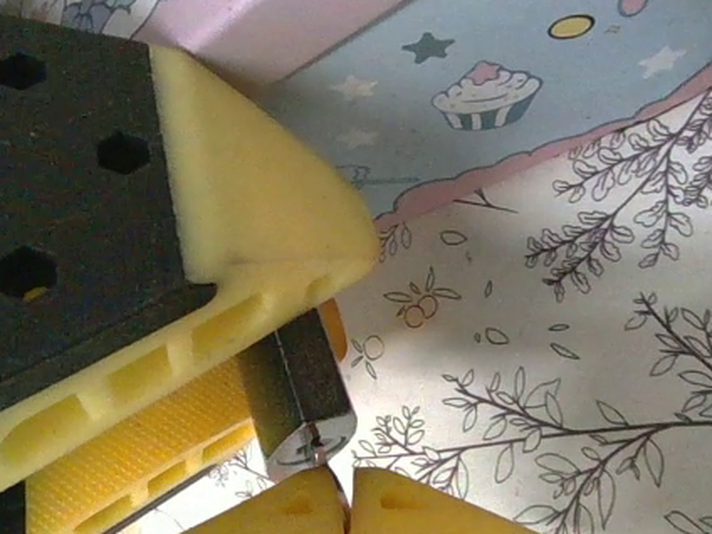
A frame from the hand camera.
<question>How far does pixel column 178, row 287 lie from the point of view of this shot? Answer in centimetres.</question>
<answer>6.8 centimetres.</answer>
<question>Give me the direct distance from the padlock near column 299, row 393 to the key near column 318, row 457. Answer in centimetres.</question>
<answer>1.3 centimetres.</answer>
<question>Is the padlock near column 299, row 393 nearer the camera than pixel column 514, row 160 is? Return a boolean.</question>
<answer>True</answer>
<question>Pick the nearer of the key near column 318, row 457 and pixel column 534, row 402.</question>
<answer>The key near column 318, row 457.</answer>
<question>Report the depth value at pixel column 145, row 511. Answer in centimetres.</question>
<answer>12.2 centimetres.</answer>
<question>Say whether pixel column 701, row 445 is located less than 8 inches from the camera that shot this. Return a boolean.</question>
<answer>True</answer>
